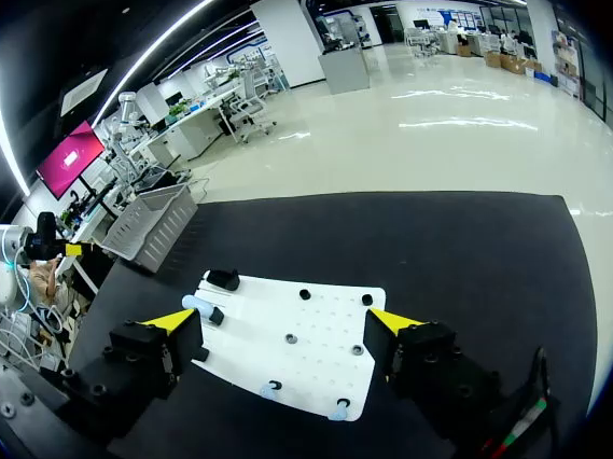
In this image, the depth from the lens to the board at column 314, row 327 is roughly 0.26 m.
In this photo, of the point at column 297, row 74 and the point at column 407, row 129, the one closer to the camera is the point at column 407, row 129.
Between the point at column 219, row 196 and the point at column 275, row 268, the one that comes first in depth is the point at column 275, row 268.
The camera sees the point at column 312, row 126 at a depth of 2.67 m.
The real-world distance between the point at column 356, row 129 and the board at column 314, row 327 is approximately 2.39 m.
